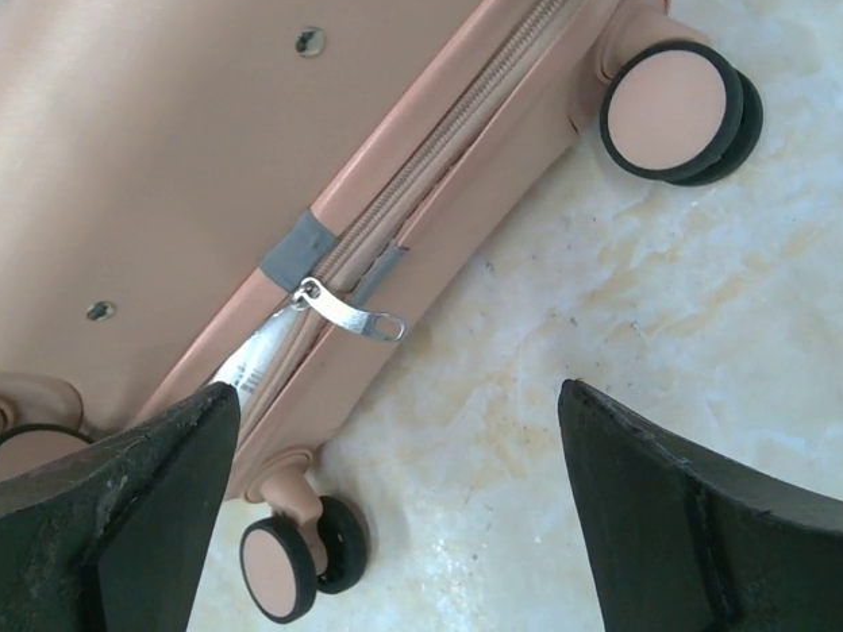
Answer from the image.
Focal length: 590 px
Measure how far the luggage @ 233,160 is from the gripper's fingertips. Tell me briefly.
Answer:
About 9.9 cm.
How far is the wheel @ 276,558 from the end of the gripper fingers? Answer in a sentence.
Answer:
It's 21.0 cm.
